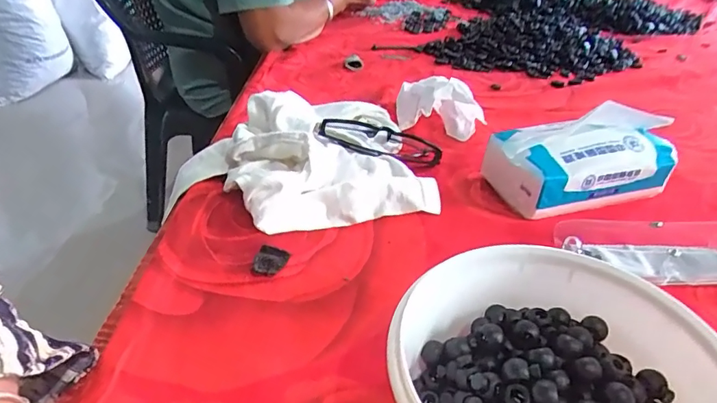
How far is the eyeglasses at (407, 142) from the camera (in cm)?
50.8
